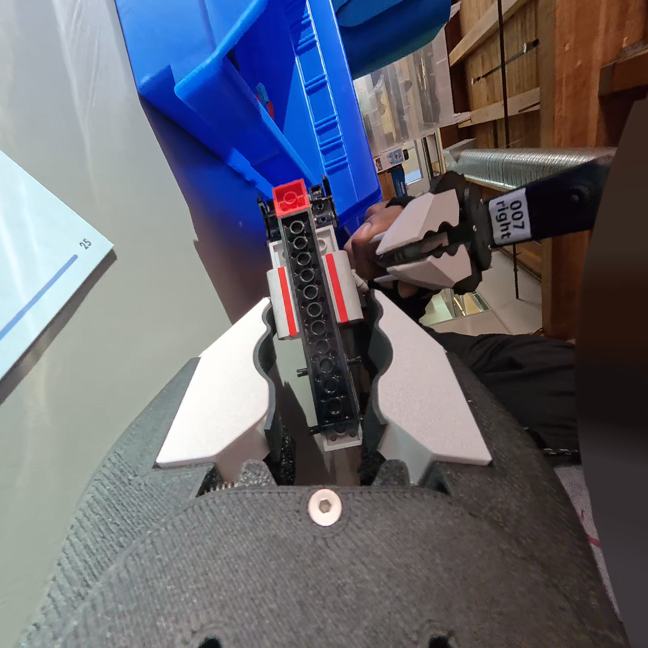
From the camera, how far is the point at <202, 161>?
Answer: 175 millimetres
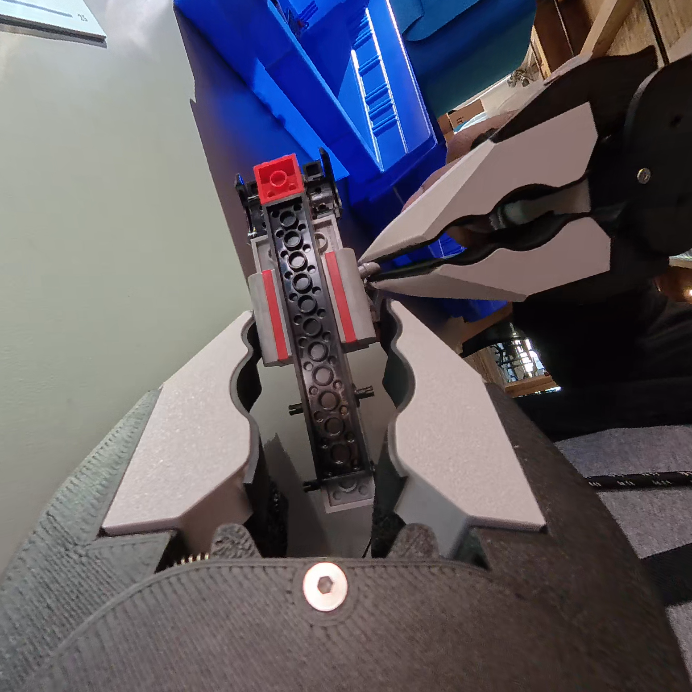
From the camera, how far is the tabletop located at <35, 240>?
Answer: 107 millimetres
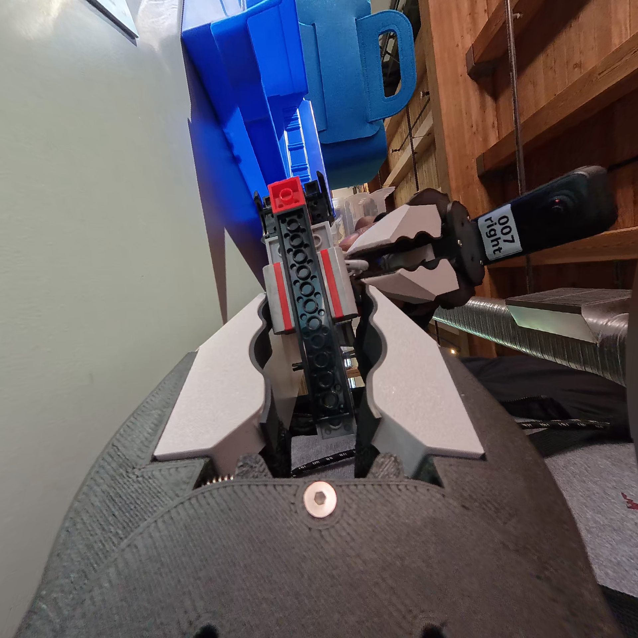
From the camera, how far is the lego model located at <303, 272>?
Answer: 119 millimetres
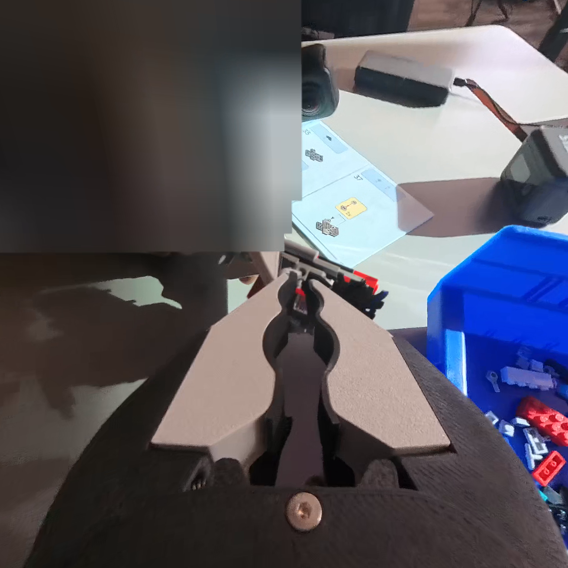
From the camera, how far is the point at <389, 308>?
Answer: 248 millimetres
